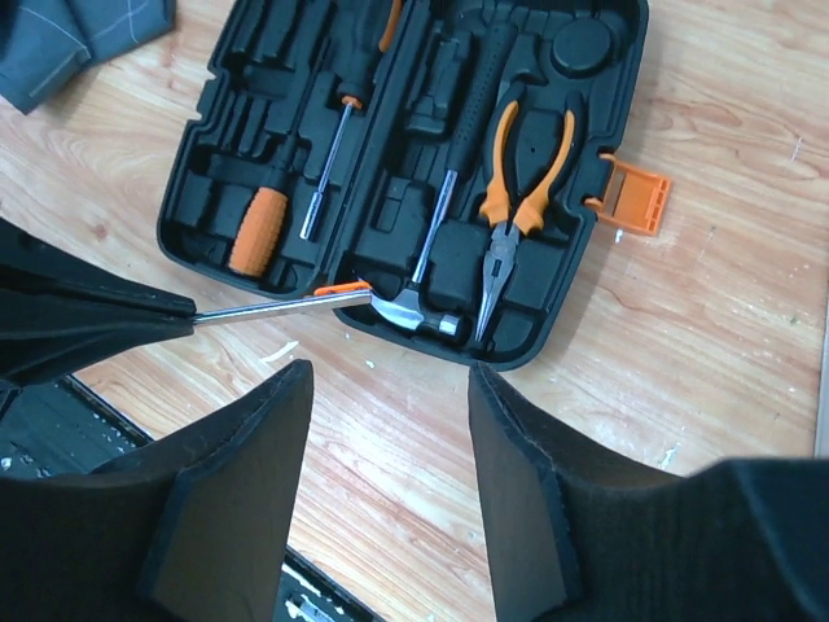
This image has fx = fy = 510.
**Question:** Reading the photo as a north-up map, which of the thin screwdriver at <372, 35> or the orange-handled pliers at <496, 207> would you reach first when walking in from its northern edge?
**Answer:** the thin screwdriver

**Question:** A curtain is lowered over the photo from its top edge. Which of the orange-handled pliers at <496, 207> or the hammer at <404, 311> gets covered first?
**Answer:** the orange-handled pliers

